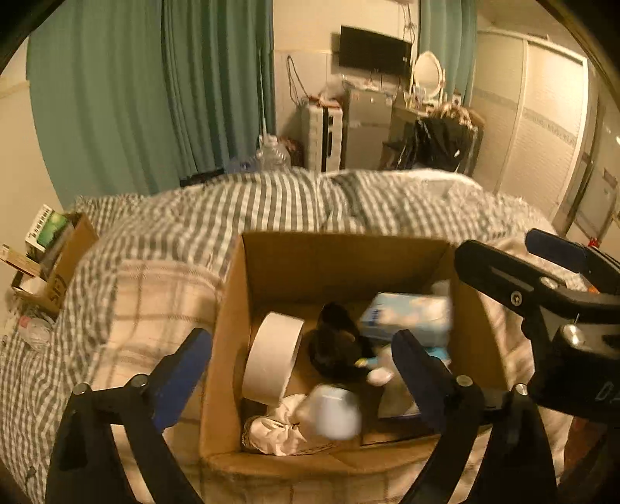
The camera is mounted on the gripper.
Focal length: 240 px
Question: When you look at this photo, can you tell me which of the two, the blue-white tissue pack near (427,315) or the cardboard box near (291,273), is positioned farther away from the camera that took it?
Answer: The cardboard box

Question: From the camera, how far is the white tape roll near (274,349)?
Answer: Roughly 16.5 centimetres

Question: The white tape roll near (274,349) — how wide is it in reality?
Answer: Roughly 3.3 centimetres

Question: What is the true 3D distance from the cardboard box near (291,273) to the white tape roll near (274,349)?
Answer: Roughly 9.1 centimetres

